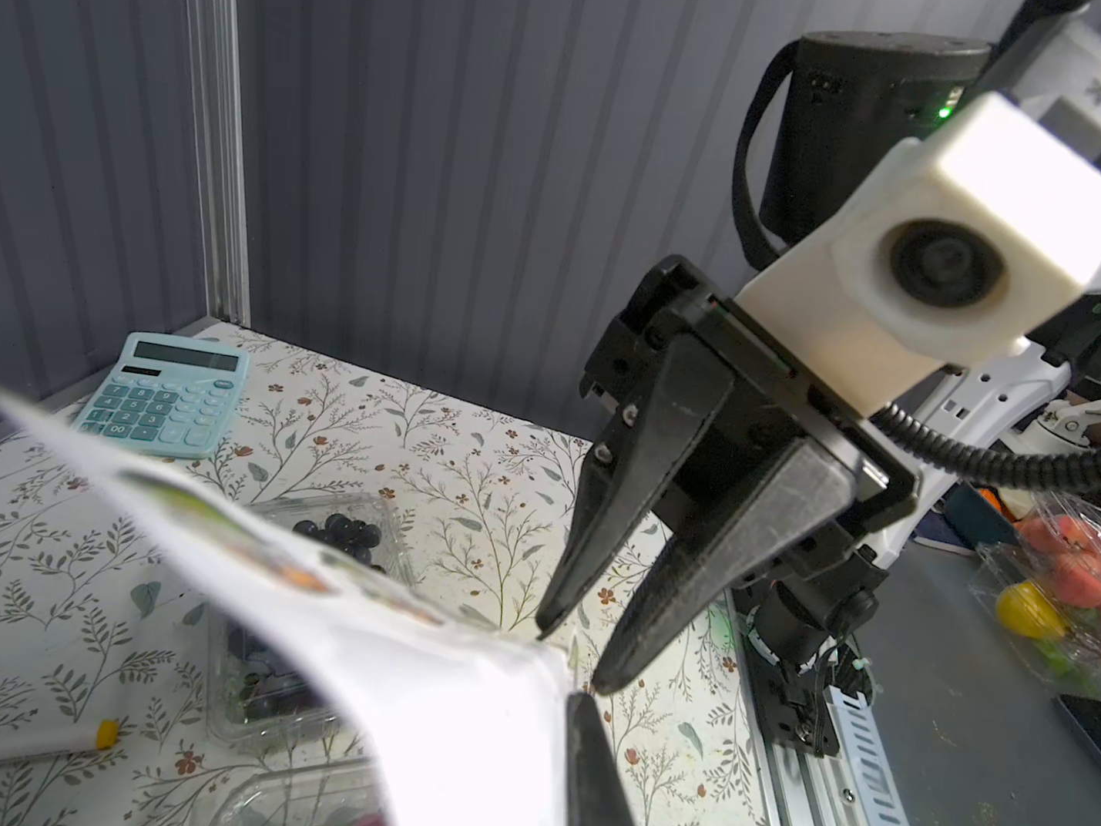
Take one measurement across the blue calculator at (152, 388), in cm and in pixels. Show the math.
Physical span ~ 12.7 cm
Endpoints: (109, 374), (232, 415)
Span in pixels = sqrt((232 - 109)**2 + (415 - 374)**2) = 130 px
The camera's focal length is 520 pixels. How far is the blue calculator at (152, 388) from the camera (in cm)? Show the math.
Depth = focal length * physical span / span in pixels = 520 * 12.7 / 130 = 50.8 cm
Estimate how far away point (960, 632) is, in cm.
63.6
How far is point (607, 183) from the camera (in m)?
0.64
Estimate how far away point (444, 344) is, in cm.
76.5
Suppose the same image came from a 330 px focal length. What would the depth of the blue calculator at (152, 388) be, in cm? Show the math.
Depth = focal length * physical span / span in pixels = 330 * 12.7 / 130 = 32.2 cm
